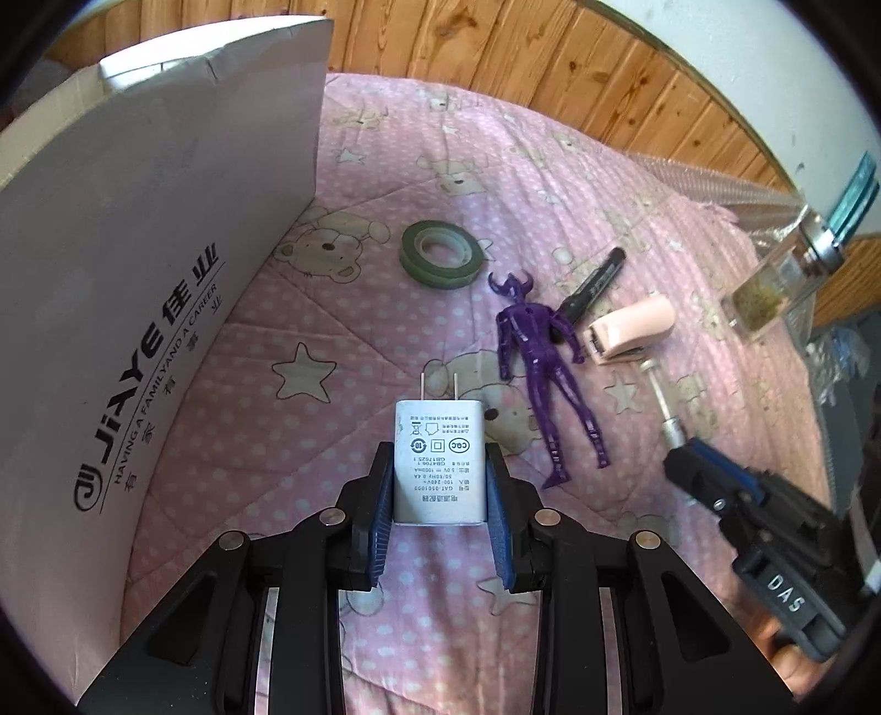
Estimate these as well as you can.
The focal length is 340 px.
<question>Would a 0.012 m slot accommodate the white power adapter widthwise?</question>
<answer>nope</answer>
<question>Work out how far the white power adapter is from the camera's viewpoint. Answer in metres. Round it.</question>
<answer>In this image, the depth of the white power adapter is roughly 0.11 m.</answer>
